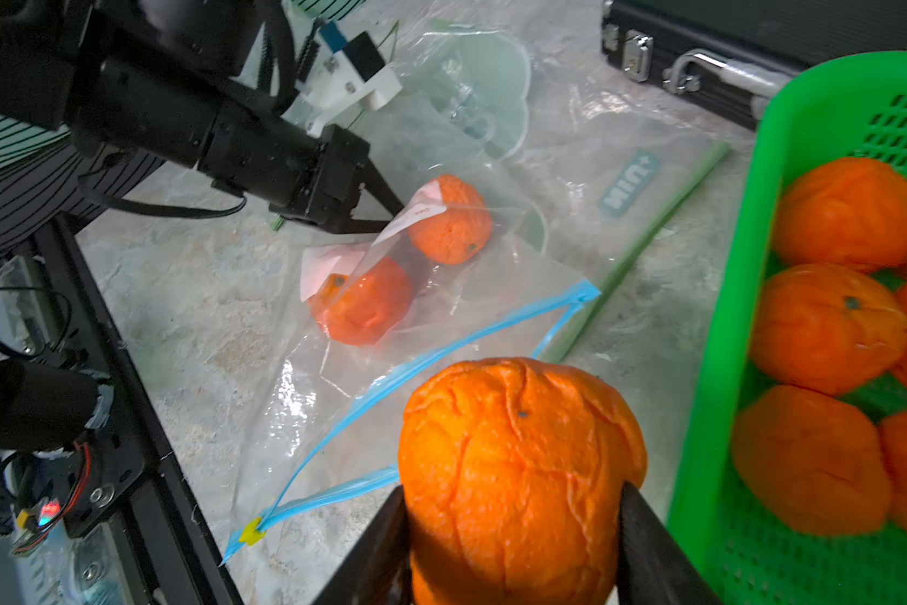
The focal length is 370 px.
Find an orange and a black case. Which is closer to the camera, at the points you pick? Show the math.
Orange: at (518, 482), depth ~ 7.8 cm
Black case: at (767, 23), depth ~ 29.6 cm
Compare the depths: 7.8 < 29.6
Closer: orange
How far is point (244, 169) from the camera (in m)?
0.231
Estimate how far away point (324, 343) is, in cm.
32.0
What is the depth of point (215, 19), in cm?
18.7
